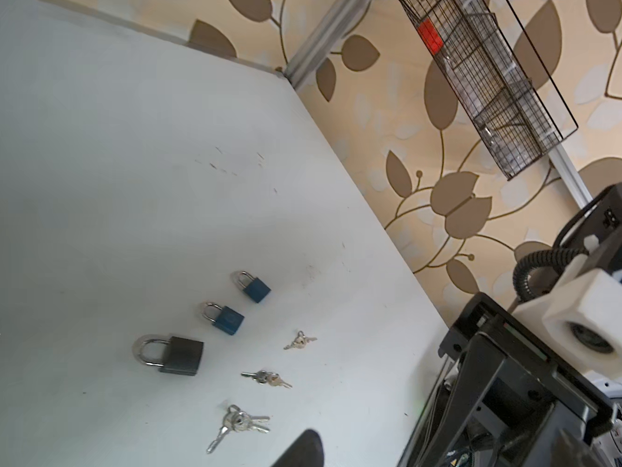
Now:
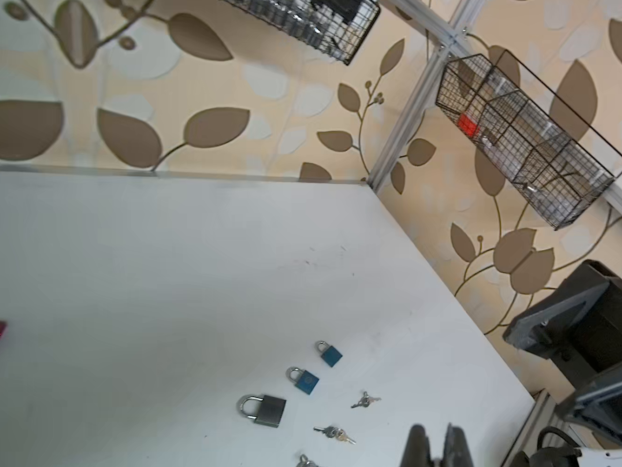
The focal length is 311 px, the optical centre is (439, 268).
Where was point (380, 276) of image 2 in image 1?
[308, 199]
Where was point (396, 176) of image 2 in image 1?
[324, 77]
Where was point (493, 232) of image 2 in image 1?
[434, 169]
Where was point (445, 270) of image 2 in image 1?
[376, 201]
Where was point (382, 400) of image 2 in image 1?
[318, 340]
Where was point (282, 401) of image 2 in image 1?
[199, 343]
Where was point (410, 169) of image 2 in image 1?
[344, 72]
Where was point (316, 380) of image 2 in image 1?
[240, 318]
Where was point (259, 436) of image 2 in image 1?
[169, 387]
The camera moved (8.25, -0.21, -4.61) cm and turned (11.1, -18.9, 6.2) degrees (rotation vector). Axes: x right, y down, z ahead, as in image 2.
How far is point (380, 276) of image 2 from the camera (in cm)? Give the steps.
Match in image 1: (308, 199)
Lens distortion: small
Without the rotation = (308, 199) rotated by (-11.1, 18.9, -6.2) degrees = (416, 271)
Shift in x = 416 − 380 = 36 px
Pixels from centre = 416 − 439 = -23 px
Depth = (focal length × move right − pixels from centre × move ahead) ÷ shift = (311 × 8.25 − (-23) × (-4.61)) ÷ 36 = (2565.75 − 106.03) ÷ 36 = 2459.72 ÷ 36 = 68.3 cm
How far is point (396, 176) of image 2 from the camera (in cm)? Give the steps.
Match in image 1: (324, 77)
Lens distortion: small, but non-square pixels can throw off triangulation
Depth ≈ 93.6 cm
